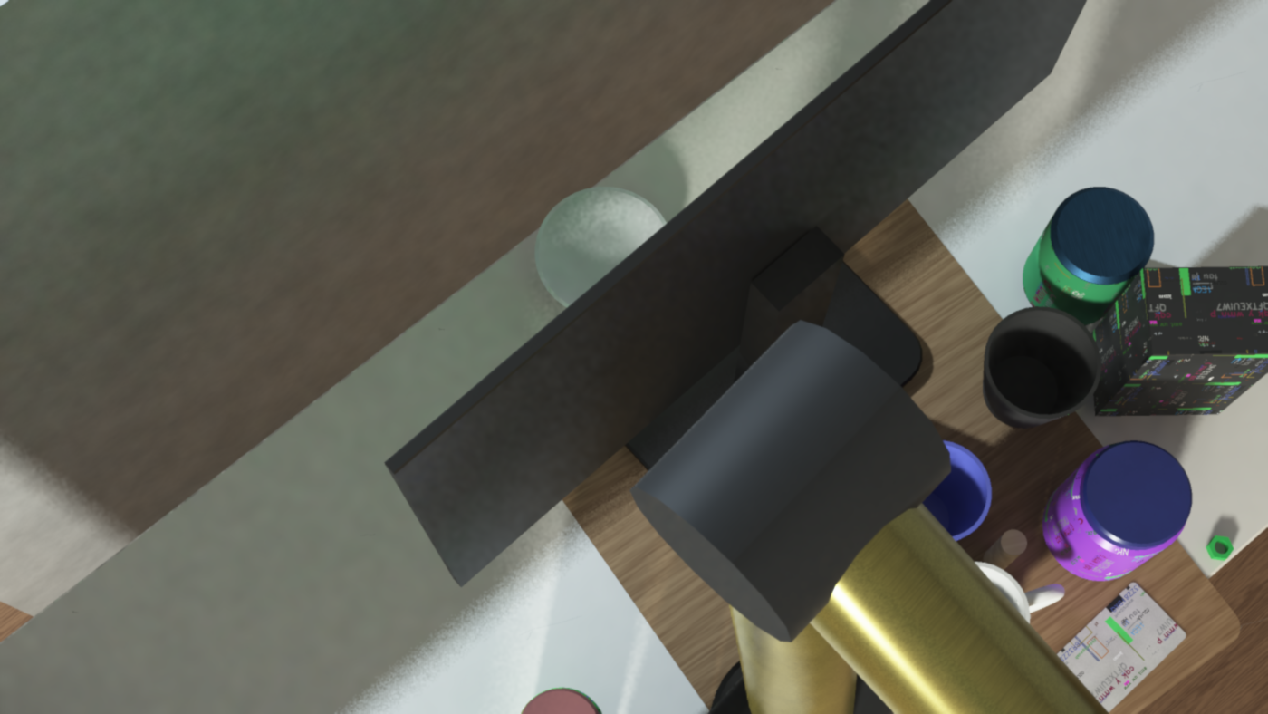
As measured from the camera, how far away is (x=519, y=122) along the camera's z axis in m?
1.762

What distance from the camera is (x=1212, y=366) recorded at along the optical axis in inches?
49.80

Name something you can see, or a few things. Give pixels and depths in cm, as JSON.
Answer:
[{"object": "can", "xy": [1089, 253], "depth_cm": 131.4}, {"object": "monitor", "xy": [727, 280], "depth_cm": 108.7}]

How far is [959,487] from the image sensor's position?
132.8 cm

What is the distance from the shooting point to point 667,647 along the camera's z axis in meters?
1.347

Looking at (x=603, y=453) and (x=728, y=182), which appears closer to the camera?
(x=728, y=182)

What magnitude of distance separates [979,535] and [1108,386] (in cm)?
14.4

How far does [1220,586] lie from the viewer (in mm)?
1997

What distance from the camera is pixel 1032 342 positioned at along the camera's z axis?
1.381 meters

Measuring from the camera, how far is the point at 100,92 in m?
1.222

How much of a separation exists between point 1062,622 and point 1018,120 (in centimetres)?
39.5

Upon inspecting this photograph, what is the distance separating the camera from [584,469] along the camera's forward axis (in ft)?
3.977

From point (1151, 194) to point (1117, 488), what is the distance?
0.981 ft

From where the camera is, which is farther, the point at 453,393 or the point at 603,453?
the point at 453,393

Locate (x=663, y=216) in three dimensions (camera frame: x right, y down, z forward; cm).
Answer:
(2.3, -10.9, 144.1)

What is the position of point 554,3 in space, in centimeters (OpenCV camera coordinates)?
(-6.8, -30.4, 160.0)

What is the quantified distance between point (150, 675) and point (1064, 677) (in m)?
0.792

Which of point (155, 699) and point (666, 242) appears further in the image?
point (155, 699)
